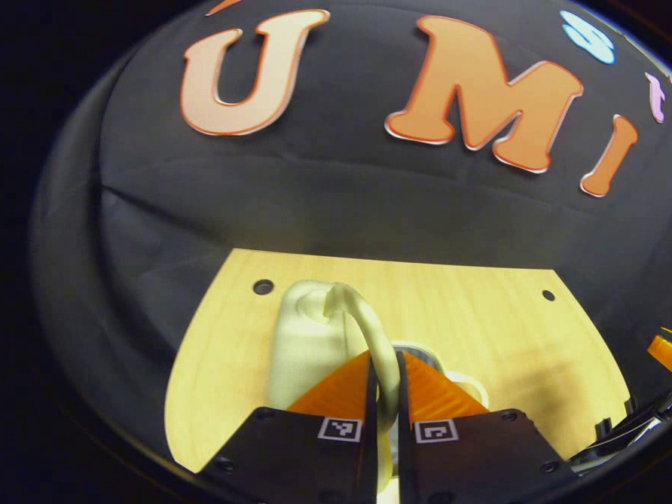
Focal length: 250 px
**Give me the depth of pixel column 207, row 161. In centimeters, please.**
Approximately 44cm.

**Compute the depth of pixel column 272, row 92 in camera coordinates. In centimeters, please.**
The depth is 32cm.

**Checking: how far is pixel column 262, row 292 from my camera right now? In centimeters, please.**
Maybe 59cm.

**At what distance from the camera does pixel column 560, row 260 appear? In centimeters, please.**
The depth is 59cm.

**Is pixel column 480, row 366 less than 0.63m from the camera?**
Yes

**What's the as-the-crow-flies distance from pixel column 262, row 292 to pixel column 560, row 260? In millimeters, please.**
Looks like 994mm.

